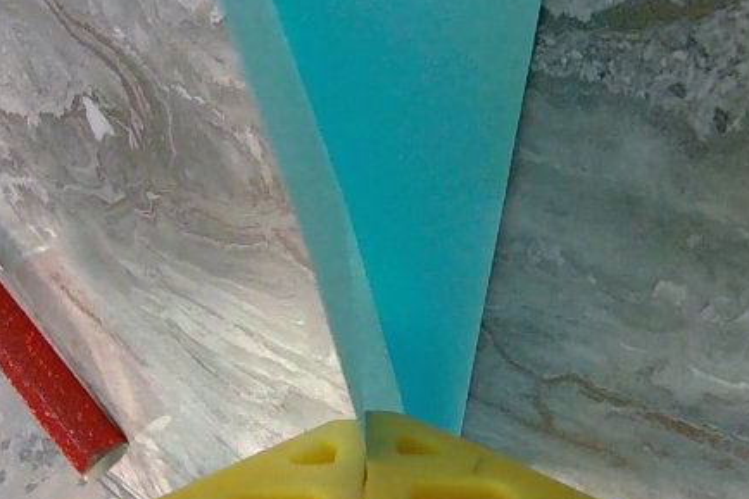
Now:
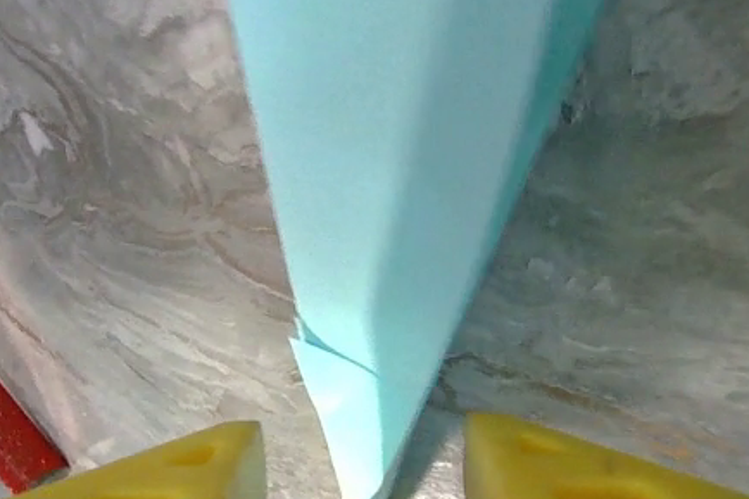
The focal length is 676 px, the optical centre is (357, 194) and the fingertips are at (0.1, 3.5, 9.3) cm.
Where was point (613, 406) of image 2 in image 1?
out of view
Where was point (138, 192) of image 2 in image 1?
[204, 183]
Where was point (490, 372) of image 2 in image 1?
[598, 397]
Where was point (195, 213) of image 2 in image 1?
[265, 207]
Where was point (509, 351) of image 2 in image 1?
[623, 377]
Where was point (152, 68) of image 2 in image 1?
[222, 55]
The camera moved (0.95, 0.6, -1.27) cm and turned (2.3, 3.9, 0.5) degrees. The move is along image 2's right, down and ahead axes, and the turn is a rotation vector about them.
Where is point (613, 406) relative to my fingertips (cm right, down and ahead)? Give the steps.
Match in image 1: out of view, so can't triangulate
Estimated depth ≈ 12.4 cm
Right of the camera = (x - centre x) × depth / focal length = (613 - 357) × 12.4 / 676 = 4.7 cm
Down from the camera = (y - centre y) × depth / focal length = (406 - 194) × 12.4 / 676 = 3.9 cm
From the fingertips = (right, down, depth) - fingertips = (4.7, 3.9, 12.4) - (0.1, 3.5, 9.3) = (4.6, 0.4, 3.1) cm
Between the fingers? no
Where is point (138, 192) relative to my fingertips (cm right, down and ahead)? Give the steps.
Match in image 1: (204, 183)
Lens distortion: small
Without the rotation = (204, 183) rotated by (-2.3, -3.9, -0.5) degrees = (155, 212)
Disparity in y = 212 - 192 = 20 px
Pixels from centre = 212 - 194 = 18 px
Depth = (focal length × move down - pixels from centre × move ahead) / disparity = (676 × 0.6 - 18 × (-1.27)) / 20 = (405.6 - (-22.86)) / 20 = 428.46 / 20 = 21.4 cm
Right of the camera = (x - centre x) × depth / focal length = (138 - 357) × 21.4 / 676 = -6.9 cm
Down from the camera = (y - centre y) × depth / focal length = (192 - 194) × 21.4 / 676 = -0.1 cm
From the fingertips = (right, down, depth) - fingertips = (-6.9, -0.1, 21.4) - (0.1, 3.5, 9.3) = (-7.0, -3.6, 12.1) cm
Between the fingers? no
